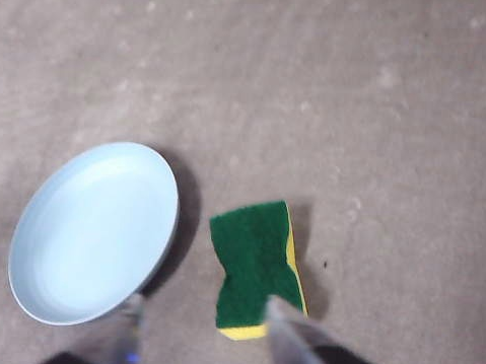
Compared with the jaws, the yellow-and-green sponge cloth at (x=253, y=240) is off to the right.
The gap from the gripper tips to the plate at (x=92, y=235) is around 36.7 cm.
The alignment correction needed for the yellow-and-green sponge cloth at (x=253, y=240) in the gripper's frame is 3.8 cm right and 7.2 cm down.
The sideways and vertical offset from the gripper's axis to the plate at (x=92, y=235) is 11.8 cm left and 11.5 cm down.
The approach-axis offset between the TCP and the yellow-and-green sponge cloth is 21.6 cm.
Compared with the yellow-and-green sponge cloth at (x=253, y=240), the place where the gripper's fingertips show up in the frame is lower.
